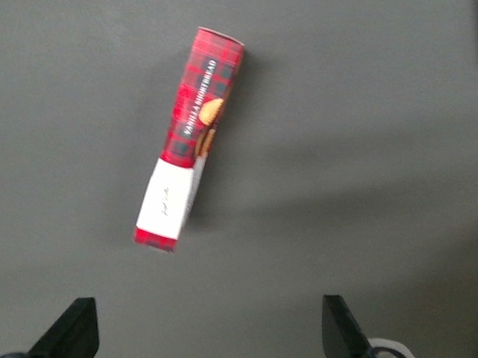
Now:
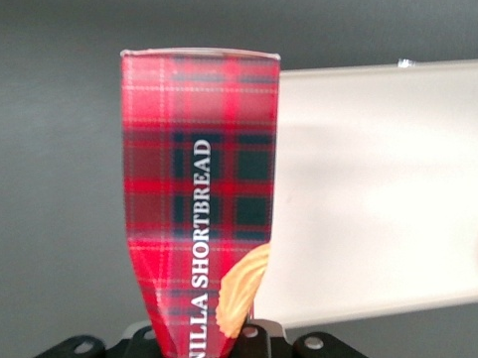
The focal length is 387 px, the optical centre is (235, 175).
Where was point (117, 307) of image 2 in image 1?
[386, 75]
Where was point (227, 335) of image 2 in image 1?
moved
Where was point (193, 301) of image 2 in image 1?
moved
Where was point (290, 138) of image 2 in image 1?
out of view
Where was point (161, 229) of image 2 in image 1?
moved
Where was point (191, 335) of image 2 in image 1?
moved
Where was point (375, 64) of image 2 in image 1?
out of view
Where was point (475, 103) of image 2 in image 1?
out of view
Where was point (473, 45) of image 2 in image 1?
out of view
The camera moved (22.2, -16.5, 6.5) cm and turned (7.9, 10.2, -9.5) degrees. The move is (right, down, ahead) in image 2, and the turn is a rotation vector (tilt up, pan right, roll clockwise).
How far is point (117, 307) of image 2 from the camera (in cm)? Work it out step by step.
In image 1: (386, 75)
Lens distortion: small
Corrected for the turn = (386, 75) rotated by (-7.9, -10.2, 9.5) degrees = (318, 153)
Shift in x = 318 − 117 = 201 px
Pixels from centre = 318 − 235 = 83 px
Depth = (focal length × move right − pixels from centre × move ahead) / shift = (387 × 22.2 − 83 × 6.5) / 201 = (8591.4 − 539.5) / 201 = 8051.9 / 201 = 40.1 cm
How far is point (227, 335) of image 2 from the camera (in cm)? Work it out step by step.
In image 1: it moved, so can't triangulate
Depth by eye ≈ 10.4 cm
